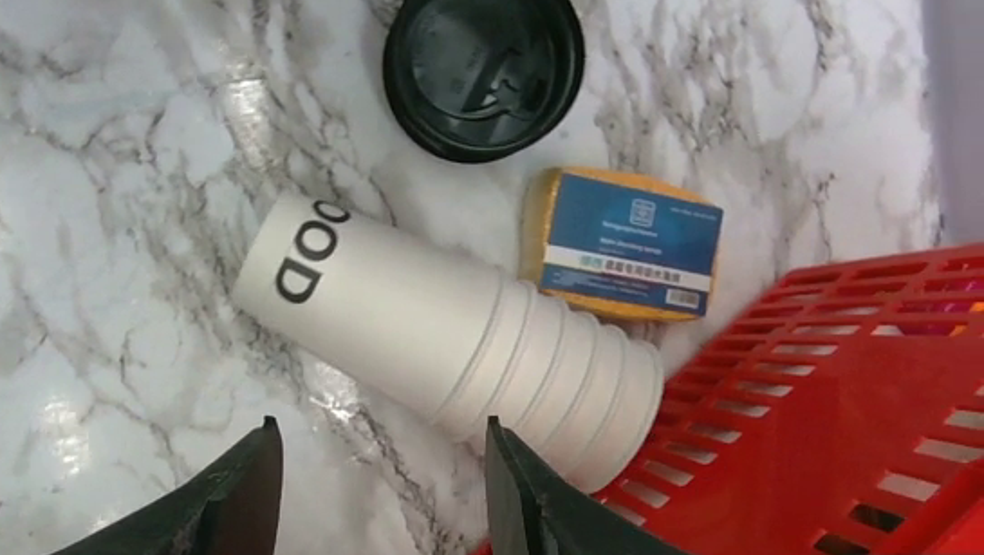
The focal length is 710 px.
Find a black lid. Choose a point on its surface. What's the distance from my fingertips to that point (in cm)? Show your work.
Where the fingertips would meet: pixel (382, 445), depth: about 14.9 cm
Black lid: pixel (484, 40), depth: about 34.2 cm
Forward = object depth - fingertip depth = 34.2 - 14.9 = 19.3 cm
Right of the fingertips: about 4.2 cm
Down from the fingertips: about -17.0 cm
Straight-line distance = sqrt(forward^2 + right^2 + down^2) = sqrt(19.3^2 + 4.2^2 + (-17.0)^2) = 26.1 cm
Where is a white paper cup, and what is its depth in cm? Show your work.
Position in the image: (396, 310)
Edge pixels: (254, 240), (476, 351)
Apparent size = sqrt((476 - 254)^2 + (351 - 240)^2) = 248 px
Physical size: about 10.7 cm
Depth = focal length * physical size / apparent size = 710 * 10.7 / 248 = 30.6 cm
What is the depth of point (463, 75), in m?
0.34
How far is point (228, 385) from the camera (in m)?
0.38
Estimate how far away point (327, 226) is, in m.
0.31
